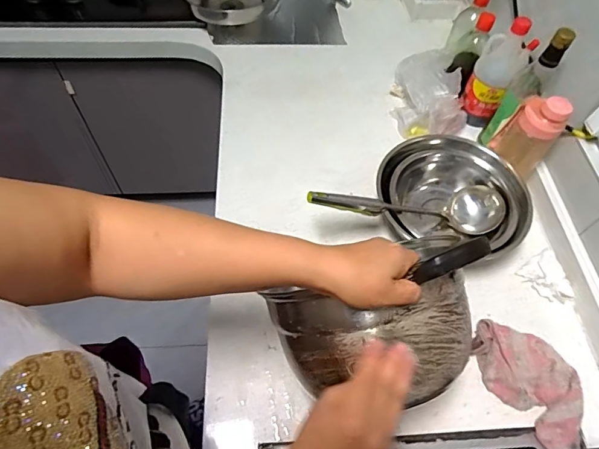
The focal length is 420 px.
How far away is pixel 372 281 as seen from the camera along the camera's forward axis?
1.189 ft

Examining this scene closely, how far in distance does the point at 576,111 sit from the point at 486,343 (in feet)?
1.322

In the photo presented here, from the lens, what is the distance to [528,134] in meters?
0.674

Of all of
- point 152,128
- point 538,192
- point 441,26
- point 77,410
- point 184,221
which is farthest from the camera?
point 152,128

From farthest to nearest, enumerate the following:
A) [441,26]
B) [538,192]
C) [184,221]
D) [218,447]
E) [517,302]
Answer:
[441,26] → [538,192] → [517,302] → [218,447] → [184,221]

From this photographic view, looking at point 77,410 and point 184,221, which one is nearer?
point 77,410

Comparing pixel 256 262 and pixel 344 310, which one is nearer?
pixel 256 262

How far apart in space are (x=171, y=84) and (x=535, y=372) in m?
1.067

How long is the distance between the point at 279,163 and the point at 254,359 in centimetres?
35.6

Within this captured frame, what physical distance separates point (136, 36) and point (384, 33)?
1.938ft

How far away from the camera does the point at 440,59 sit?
80.2 centimetres

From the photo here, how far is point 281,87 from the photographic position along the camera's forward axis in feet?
2.948

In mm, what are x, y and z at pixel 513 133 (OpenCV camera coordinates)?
(366, -157, 719)

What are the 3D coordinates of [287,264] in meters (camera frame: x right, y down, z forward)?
(-0.010, 0.033, 0.353)

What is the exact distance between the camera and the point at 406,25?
104.2cm

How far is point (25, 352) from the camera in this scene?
0.243 m

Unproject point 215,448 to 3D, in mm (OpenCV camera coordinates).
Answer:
(-110, 291, 547)

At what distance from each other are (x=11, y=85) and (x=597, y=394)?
59.90 inches

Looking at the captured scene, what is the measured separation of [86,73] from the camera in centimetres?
113.5

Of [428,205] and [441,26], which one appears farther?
[441,26]

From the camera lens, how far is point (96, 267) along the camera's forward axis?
33.0cm

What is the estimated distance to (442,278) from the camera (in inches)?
16.68

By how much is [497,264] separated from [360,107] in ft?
1.332
